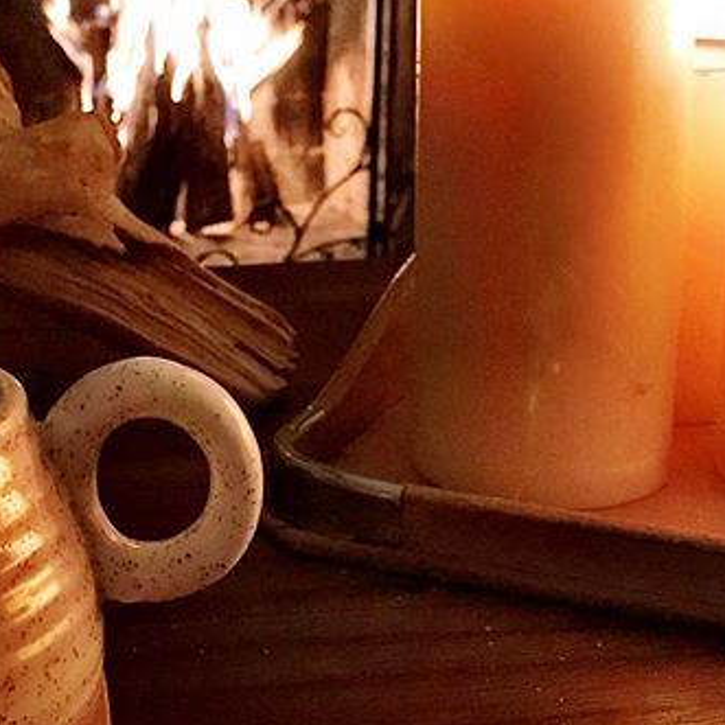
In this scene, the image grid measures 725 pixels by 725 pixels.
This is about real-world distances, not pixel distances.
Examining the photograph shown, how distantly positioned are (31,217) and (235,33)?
1.09 metres

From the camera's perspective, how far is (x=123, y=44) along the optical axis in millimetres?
1662

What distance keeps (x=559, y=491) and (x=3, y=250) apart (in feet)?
0.87

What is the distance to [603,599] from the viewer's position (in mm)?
496

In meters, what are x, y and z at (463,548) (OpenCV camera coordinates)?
(0.03, 0.06, 0.51)

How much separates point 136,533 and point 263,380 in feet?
0.46

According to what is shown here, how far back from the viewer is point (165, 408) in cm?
37

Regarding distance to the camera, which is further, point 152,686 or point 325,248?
point 325,248

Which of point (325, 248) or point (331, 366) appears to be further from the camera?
point (325, 248)

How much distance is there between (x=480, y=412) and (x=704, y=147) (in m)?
0.13

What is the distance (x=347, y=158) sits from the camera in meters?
1.79

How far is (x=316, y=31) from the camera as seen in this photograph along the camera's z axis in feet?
5.59

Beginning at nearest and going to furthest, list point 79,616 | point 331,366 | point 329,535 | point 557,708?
point 79,616
point 557,708
point 329,535
point 331,366

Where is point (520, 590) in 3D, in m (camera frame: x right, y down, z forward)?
(0.05, 0.07, 0.51)

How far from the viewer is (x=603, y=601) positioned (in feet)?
1.63

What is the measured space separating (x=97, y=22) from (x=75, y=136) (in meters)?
1.06

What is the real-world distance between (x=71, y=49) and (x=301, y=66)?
0.25m

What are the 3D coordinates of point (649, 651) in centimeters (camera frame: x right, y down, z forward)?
(9, 9, 48)

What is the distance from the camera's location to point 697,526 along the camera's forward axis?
0.52 meters

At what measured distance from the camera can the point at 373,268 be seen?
948mm

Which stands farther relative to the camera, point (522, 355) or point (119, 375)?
point (522, 355)

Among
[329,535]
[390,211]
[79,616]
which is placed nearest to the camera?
[79,616]

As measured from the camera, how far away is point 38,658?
33 cm
